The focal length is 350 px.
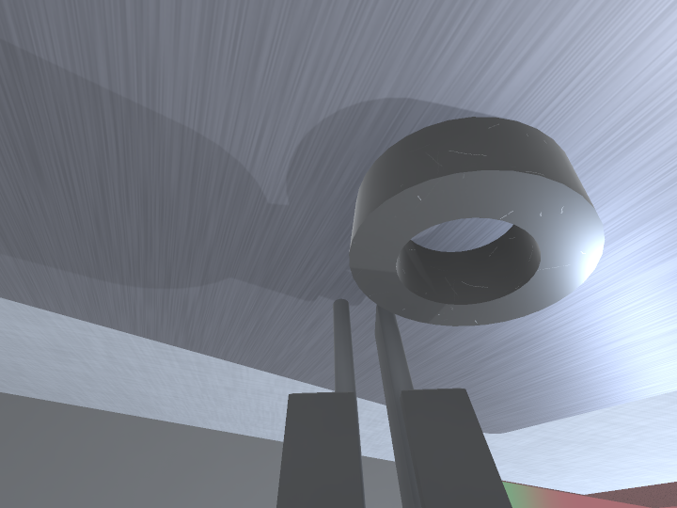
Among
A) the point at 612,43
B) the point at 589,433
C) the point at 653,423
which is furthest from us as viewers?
the point at 589,433

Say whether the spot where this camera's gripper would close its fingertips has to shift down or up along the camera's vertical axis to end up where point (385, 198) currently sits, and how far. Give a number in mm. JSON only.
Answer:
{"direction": "up", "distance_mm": 34}

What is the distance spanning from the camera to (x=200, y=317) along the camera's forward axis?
0.523ft

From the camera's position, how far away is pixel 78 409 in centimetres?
49.1

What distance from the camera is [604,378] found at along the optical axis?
15.6 centimetres

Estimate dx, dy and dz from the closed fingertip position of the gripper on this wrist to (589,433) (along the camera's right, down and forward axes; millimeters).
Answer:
(151, 91, 97)

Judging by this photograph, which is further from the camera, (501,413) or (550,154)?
(501,413)

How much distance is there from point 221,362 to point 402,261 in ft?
0.509

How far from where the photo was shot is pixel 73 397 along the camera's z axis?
31.7 centimetres

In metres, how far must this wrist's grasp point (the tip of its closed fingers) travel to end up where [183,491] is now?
0.484

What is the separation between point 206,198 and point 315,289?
5.1 cm

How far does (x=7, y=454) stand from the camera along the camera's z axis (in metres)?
0.447

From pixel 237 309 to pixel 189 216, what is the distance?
54 millimetres

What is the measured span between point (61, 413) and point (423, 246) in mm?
604

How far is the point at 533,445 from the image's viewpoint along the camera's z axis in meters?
0.254

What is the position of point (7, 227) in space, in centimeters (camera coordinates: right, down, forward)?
(-11.9, -1.0, 12.5)

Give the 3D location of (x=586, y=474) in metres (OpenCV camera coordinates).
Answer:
(0.213, 0.190, 0.298)

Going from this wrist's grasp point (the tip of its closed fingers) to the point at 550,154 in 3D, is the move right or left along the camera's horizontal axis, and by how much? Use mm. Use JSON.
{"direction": "right", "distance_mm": 33}

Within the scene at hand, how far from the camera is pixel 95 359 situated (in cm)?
23.1

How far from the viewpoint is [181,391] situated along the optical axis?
262 millimetres

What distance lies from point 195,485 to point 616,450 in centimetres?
47.1

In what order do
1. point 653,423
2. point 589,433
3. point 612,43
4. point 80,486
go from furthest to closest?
point 80,486 > point 589,433 > point 653,423 > point 612,43

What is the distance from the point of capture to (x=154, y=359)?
0.217 meters

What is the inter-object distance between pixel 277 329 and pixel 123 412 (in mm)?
282

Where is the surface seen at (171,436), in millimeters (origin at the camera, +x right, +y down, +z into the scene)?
(-235, 256, 488)
